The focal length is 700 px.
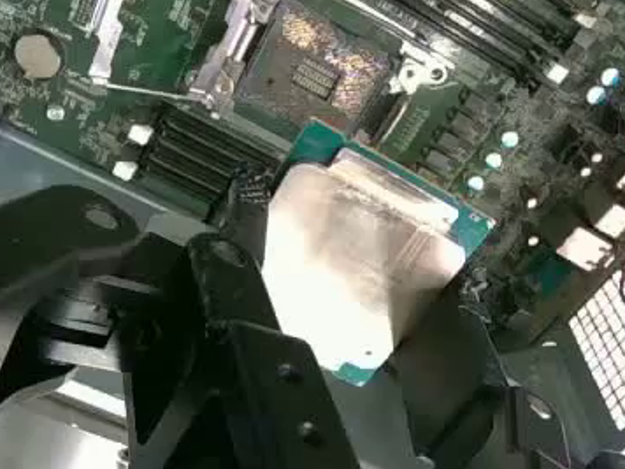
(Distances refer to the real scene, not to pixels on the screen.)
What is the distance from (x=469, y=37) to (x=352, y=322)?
0.670 feet

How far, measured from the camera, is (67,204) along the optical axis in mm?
100

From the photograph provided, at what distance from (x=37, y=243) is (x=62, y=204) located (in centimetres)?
1.1

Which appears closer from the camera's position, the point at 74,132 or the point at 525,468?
the point at 525,468

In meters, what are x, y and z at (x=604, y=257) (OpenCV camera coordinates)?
(0.139, 0.011, 0.334)

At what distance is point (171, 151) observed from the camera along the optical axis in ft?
1.108

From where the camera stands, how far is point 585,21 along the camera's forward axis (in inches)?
11.49

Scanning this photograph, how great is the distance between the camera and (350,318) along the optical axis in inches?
5.73

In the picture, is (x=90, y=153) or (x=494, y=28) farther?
(x=90, y=153)

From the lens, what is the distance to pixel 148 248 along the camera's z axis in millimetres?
109

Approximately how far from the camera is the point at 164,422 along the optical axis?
0.096m

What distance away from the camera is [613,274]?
330 mm

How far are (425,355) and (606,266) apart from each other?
22.9 centimetres

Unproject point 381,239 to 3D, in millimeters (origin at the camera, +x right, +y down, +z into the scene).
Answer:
(14, 1, 144)

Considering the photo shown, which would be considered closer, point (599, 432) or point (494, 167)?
point (599, 432)

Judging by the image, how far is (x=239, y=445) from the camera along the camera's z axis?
0.077 meters

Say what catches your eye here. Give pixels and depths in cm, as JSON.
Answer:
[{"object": "cpu cover", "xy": [165, 4], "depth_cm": 30.7}]

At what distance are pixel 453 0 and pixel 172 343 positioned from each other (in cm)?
24.5
